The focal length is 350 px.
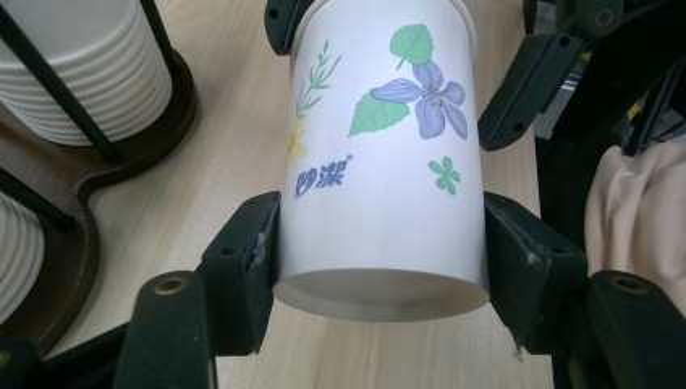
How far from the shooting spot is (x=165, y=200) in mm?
180

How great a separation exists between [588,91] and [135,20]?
43.6 cm

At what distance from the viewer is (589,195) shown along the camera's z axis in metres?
0.281

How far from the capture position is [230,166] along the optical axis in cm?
19.4

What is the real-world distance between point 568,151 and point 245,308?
12.96 inches

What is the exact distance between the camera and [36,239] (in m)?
0.146

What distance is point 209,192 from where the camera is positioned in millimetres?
185

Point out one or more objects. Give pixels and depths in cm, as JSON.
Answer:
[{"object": "cup", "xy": [381, 153], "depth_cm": 6.9}]

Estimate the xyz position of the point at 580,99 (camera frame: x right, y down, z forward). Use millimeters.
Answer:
(272, -109, 400)

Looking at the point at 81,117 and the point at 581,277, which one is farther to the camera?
the point at 81,117

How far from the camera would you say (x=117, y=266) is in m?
0.162

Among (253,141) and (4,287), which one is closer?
(4,287)

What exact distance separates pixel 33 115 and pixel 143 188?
5.3cm

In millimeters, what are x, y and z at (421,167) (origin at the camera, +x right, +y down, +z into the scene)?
(15, -5, 69)

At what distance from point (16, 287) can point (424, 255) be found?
0.161 m

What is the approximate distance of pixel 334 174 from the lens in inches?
2.77

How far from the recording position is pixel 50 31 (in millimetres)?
126

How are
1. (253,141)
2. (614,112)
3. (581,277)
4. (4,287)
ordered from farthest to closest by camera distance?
(614,112), (253,141), (4,287), (581,277)
